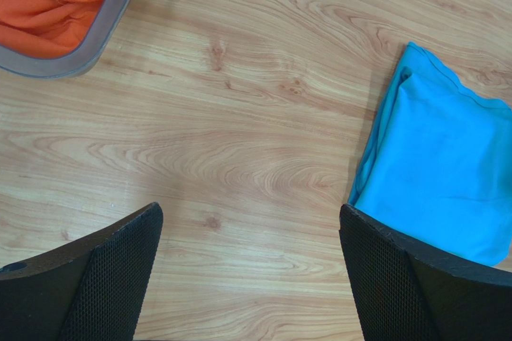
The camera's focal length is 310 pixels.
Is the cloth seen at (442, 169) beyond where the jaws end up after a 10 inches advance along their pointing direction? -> no
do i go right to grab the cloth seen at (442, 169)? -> yes
